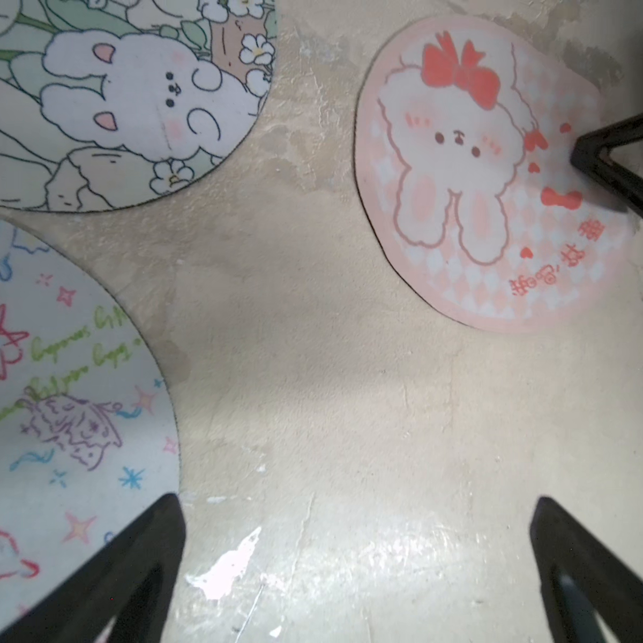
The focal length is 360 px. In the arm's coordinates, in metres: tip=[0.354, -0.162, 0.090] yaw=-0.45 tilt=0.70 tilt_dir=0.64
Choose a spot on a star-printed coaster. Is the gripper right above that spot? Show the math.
Star-printed coaster: pixel (8, 390)
Going straight down, the gripper lands at: (310, 455)
Error right in the picture ≈ -0.107 m
Error up in the picture ≈ 0.029 m
Picture right, in the arm's axes = (cos(yaw), sin(yaw)) = (cos(-0.45), sin(-0.45)) = (0.900, -0.435)
Picture up, in the arm's axes = (-sin(yaw), cos(yaw)) = (0.435, 0.900)
Move = error right × picture right + error up × picture up = -0.107 × (0.900, -0.435) + 0.029 × (0.435, 0.900) = (-0.084, 0.073) m
Target = tip + move = (0.354, -0.162) + (-0.084, 0.073) = (0.270, -0.089) m
Distance to move = √((-0.084)² + 0.073²) = 0.111 m
Lined up (within 0.02 m)? 0.111 ≥ 0.02, so no
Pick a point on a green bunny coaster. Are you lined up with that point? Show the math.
Green bunny coaster: pixel (63, 95)
Going straight down, the gripper lands at: (310, 455)
Error right in the picture ≈ -0.099 m
Error up in the picture ≈ 0.132 m
Picture right, in the arm's axes = (cos(yaw), sin(yaw)) = (cos(-0.45), sin(-0.45)) = (0.900, -0.435)
Picture up, in the arm's axes = (-sin(yaw), cos(yaw)) = (0.435, 0.900)
Move = error right × picture right + error up × picture up = -0.099 × (0.900, -0.435) + 0.132 × (0.435, 0.900) = (-0.032, 0.162) m
Target = tip + move = (0.354, -0.162) + (-0.032, 0.162) = (0.322, 0.000) m
Distance to move = √((-0.032)² + 0.162²) = 0.165 m
Lined up (within 0.02 m)? 0.165 ≥ 0.02, so no
